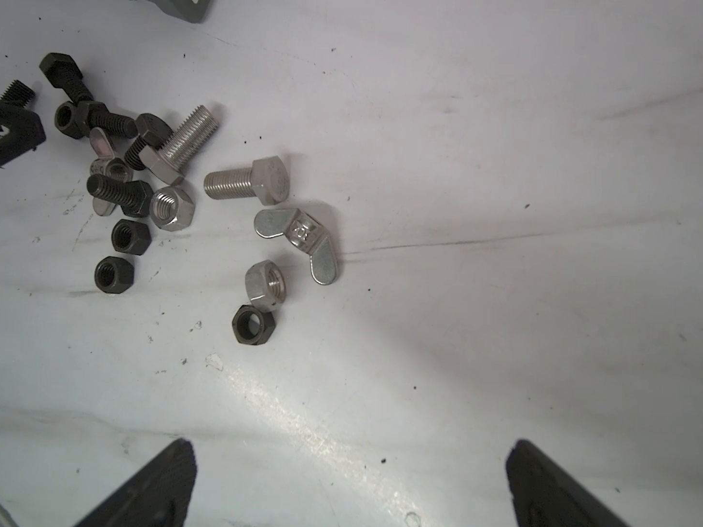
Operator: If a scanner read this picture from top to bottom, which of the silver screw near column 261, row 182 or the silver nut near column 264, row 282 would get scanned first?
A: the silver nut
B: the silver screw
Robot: B
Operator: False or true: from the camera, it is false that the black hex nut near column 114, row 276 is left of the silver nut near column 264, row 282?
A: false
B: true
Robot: A
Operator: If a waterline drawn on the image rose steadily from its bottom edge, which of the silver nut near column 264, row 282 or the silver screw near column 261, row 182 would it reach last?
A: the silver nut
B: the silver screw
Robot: B
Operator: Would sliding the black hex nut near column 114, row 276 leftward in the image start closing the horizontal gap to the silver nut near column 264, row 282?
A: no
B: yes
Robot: A
